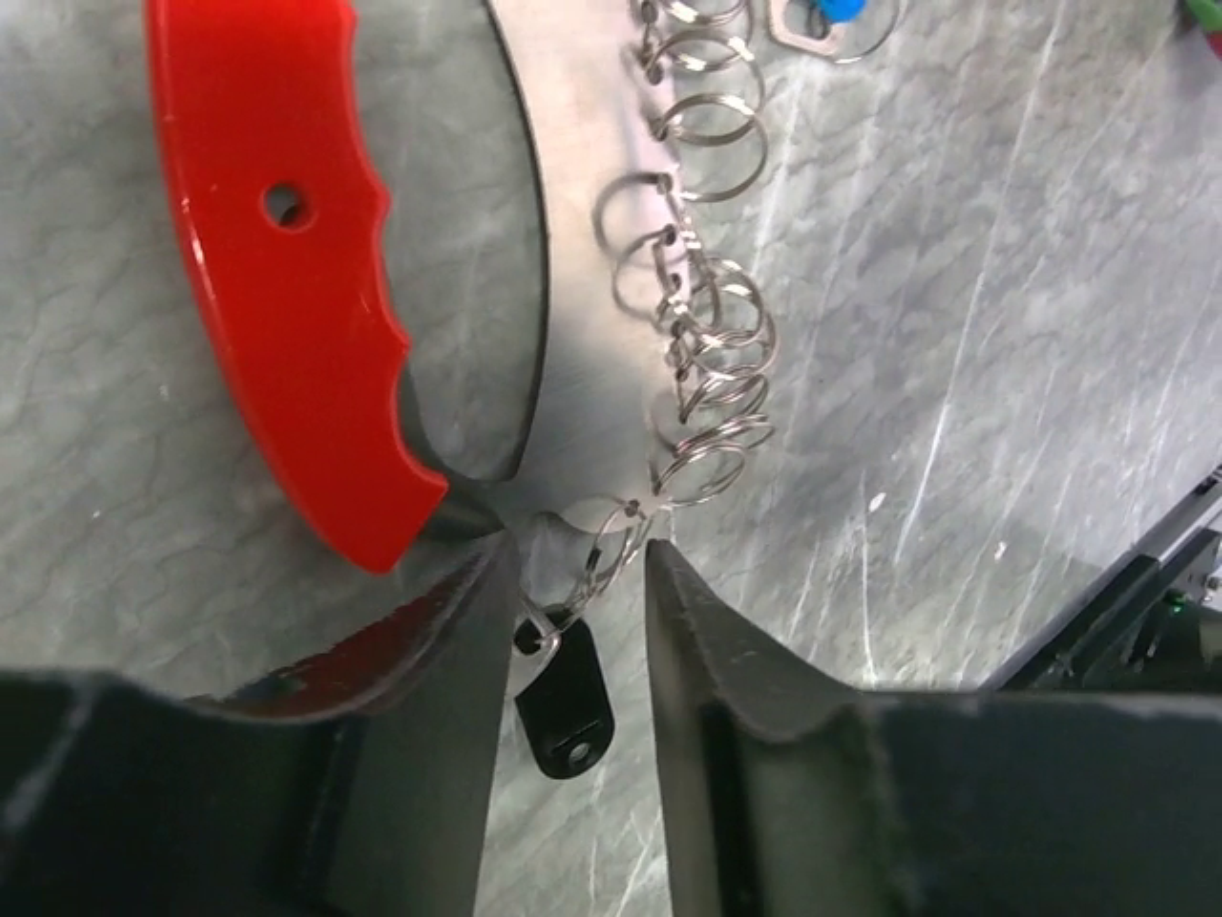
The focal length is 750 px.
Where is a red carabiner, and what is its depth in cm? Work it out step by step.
Position in the image: (287, 249)
Edge pixels: (197, 305), (383, 253)
Span in the image = sqrt((383 - 197)**2 + (305 - 253)**2) = 193 px
Real span ~ 2.6 cm
Depth = focal length * real span / span in the image = 750 * 2.6 / 193 = 10.1 cm
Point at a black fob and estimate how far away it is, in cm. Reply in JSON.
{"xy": [566, 692], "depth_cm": 17.5}
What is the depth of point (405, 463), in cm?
12.4
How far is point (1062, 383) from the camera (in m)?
0.30
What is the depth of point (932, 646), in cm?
29.8
